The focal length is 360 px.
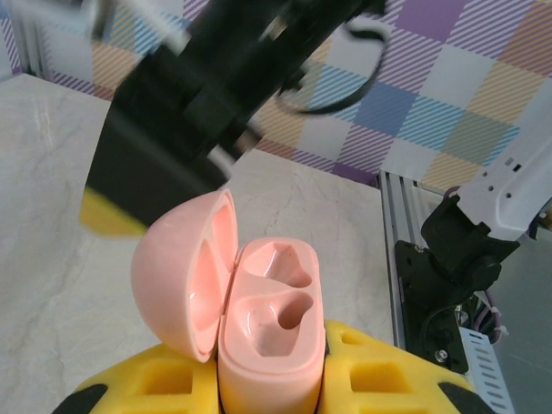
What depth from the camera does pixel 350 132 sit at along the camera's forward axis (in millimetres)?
695

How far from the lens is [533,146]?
1.076ft

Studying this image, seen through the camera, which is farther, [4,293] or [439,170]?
[439,170]

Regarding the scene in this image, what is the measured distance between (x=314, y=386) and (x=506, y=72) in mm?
694

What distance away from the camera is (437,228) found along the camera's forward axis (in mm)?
405

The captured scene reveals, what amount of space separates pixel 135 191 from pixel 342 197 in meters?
0.491

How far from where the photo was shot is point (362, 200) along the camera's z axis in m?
0.628

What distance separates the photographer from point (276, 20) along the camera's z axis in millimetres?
170

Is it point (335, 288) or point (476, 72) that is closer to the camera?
point (335, 288)

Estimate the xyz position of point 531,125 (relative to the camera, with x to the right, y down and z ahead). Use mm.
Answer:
(238, -76, 335)

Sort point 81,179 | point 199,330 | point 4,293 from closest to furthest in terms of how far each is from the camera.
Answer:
point 199,330 → point 4,293 → point 81,179

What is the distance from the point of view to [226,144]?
7.17 inches

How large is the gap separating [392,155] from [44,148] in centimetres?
60.2

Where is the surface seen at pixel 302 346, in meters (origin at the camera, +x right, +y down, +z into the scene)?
(0.005, 0.025, 0.063)

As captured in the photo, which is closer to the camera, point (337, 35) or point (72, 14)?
point (72, 14)

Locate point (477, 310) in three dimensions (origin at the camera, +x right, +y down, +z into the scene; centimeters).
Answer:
(27.7, 14.3, 49.1)

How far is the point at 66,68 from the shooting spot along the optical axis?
0.719 metres

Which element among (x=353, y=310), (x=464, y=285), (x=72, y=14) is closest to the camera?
(x=72, y=14)

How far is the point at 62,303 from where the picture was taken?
34.6 cm

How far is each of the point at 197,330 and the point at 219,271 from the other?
0.051ft

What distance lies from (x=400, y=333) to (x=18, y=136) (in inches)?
23.49

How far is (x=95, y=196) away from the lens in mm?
156

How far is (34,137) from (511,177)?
0.621 meters
